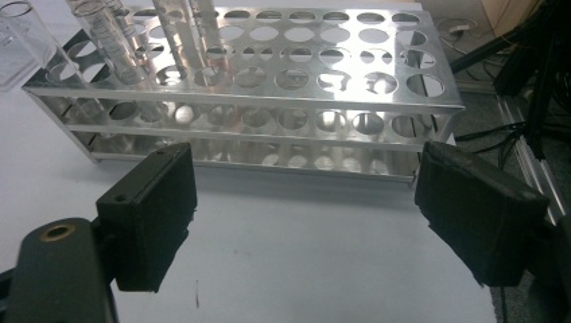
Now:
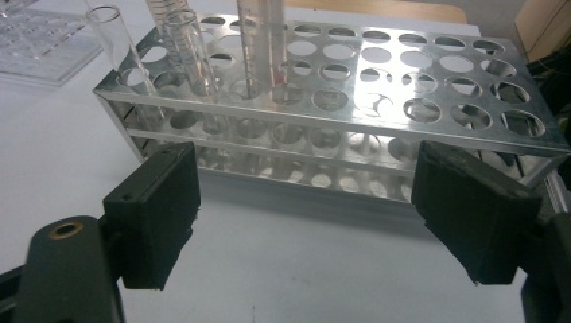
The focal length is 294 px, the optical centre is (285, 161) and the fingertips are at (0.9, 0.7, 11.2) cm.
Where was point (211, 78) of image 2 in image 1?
[148, 67]
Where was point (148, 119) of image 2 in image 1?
[88, 113]
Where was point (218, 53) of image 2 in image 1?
[151, 42]
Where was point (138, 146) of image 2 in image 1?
[82, 140]
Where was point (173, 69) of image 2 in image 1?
[104, 61]
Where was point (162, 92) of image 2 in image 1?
[97, 84]
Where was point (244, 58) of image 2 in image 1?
[171, 45]
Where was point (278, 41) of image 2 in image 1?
[211, 27]
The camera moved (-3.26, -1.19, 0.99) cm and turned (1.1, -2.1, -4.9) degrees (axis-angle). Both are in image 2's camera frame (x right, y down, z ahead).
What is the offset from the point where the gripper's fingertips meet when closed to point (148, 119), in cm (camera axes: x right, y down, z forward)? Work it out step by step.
In image 1: (88, 113)
Lens distortion: small
Corrected for the turn = (88, 113) rotated by (-1.1, 2.1, 4.9) degrees = (108, 104)
Parallax in x = 108 - 148 = -40 px
Pixels from centre = 108 - 285 = -177 px
Depth = (focal length × move right - pixels from centre × move ahead) / parallax = (294 × (-3.26) - (-177) × 0.99) / (-40) = (-958.44 - (-175.23)) / (-40) = -783.21 / (-40) = 19.6 cm
Right of the camera = (x - centre x) × depth / focal length = (148 - 285) × 19.6 / 294 = -9.1 cm
Down from the camera = (y - centre y) × depth / focal length = (119 - 161) × 19.6 / 294 = -2.8 cm
Offset = (right, down, depth) - fingertips = (-9.1, -2.8, 19.6) - (0.9, 0.7, 11.2) = (-10.0, -3.5, 8.4) cm
Would the fingertips close on that exact spot? no
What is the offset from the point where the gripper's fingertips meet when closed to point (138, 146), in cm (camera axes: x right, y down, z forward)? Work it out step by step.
In image 1: (82, 140)
Lens distortion: small
Corrected for the turn = (82, 140) rotated by (-1.1, 2.1, 4.9) degrees = (100, 130)
Parallax in x = 100 - 138 = -38 px
Pixels from centre = 100 - 285 = -185 px
Depth = (focal length × move right - pixels from centre × move ahead) / parallax = (294 × (-3.26) - (-185) × 0.99) / (-38) = (-958.44 - (-183.15)) / (-38) = -775.29 / (-38) = 20.4 cm
Right of the camera = (x - centre x) × depth / focal length = (138 - 285) × 20.4 / 294 = -10.2 cm
Down from the camera = (y - centre y) × depth / focal length = (146 - 161) × 20.4 / 294 = -1.0 cm
Offset = (right, down, depth) - fingertips = (-10.2, -1.0, 20.4) - (0.9, 0.7, 11.2) = (-11.1, -1.7, 9.2) cm
Would the fingertips close on that exact spot? no
